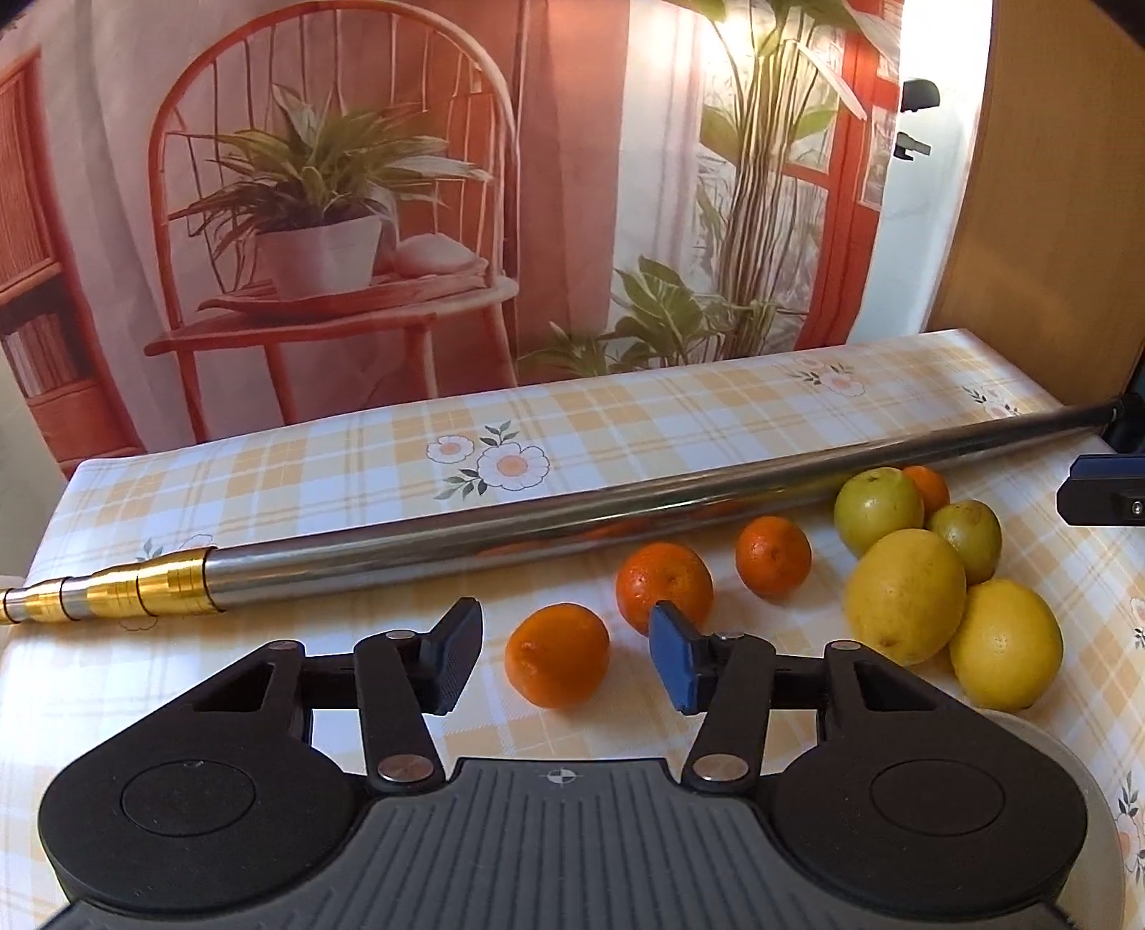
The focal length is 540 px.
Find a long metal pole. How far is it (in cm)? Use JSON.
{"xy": [527, 531], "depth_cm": 22.2}
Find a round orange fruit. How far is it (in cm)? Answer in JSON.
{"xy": [558, 650], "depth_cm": 17.3}
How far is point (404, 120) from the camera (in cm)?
42.3
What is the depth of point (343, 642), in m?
0.202
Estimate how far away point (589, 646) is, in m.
0.179
